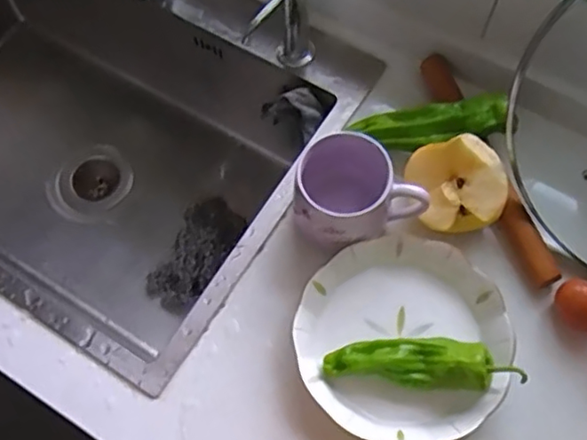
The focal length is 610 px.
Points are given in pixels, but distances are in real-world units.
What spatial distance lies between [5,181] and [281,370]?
623mm

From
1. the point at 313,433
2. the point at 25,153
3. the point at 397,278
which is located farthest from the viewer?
the point at 25,153

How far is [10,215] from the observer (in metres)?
0.951

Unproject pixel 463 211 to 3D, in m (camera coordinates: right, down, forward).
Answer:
(0.160, -0.008, 0.584)

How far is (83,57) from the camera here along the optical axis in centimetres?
99.4

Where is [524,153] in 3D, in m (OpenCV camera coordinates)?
(0.259, -0.074, 0.697)

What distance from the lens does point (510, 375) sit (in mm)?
531

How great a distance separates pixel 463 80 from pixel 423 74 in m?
0.047

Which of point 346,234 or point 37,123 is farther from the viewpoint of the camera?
point 37,123

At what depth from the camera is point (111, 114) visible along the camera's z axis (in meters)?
1.000

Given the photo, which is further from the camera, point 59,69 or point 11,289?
point 59,69

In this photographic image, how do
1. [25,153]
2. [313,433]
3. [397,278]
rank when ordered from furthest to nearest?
[25,153], [397,278], [313,433]

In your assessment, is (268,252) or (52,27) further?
(52,27)

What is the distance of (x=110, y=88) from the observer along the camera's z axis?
0.997 meters

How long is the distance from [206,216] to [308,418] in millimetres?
345

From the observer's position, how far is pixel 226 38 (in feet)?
2.348

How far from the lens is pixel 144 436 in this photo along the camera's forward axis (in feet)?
1.829

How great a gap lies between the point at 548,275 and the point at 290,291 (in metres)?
0.244

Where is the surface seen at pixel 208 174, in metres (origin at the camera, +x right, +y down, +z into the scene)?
(-0.166, -0.089, 1.198)

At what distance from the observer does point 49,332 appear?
593 mm

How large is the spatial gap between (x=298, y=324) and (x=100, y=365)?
194mm

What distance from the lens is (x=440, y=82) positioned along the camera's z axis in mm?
690
